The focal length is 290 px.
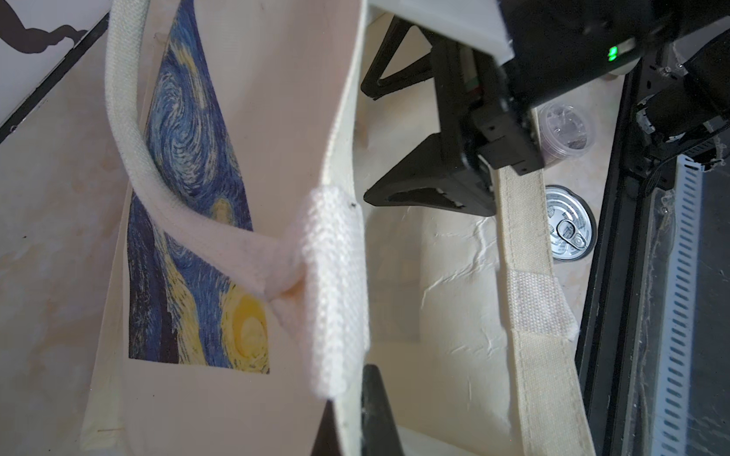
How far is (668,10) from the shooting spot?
0.12 metres

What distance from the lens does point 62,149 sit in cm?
32.5

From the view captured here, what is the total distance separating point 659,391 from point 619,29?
0.40m

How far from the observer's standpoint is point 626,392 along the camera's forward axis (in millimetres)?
340

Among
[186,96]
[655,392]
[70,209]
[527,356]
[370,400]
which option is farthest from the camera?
[655,392]

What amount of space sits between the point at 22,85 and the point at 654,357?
82.4cm

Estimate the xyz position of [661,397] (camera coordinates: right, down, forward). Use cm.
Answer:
(32.8, 17.6, 34.3)

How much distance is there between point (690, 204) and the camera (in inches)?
16.44

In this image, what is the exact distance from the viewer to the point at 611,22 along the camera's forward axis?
4.65 inches

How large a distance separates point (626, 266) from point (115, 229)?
0.61 meters

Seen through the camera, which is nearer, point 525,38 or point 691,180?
point 525,38

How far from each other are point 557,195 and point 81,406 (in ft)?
1.89

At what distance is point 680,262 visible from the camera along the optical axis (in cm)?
39.1

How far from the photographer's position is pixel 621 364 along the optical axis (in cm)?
34.8

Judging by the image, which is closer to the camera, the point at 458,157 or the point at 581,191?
the point at 458,157

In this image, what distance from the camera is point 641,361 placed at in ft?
1.15

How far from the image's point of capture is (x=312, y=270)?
67 mm

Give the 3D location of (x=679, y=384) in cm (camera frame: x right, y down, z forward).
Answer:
(35.3, 16.5, 34.9)

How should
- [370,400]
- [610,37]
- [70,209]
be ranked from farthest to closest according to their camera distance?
[70,209] > [610,37] > [370,400]

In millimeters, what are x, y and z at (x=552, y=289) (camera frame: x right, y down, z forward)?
(126, 39, 205)

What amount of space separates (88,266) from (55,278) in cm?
3.2

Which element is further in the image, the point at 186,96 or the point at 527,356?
the point at 527,356

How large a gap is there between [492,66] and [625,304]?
1.267ft
